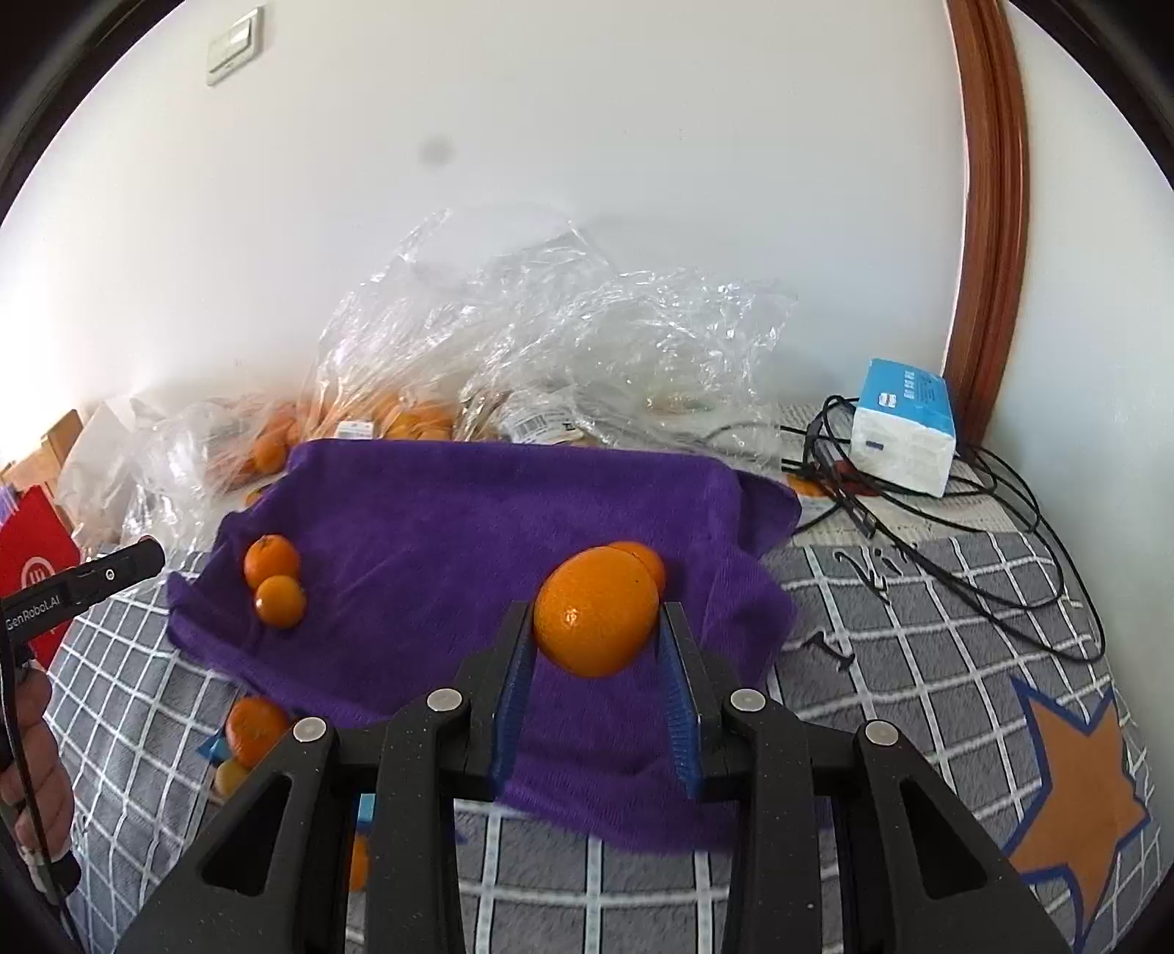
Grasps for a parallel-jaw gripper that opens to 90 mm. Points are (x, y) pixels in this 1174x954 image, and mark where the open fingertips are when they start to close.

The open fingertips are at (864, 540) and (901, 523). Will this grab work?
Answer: No

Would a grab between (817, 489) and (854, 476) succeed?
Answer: Yes

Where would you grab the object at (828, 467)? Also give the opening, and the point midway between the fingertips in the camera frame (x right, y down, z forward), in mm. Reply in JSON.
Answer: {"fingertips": [[818, 488], [855, 480]], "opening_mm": 38, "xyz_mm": [177, -12, 298]}

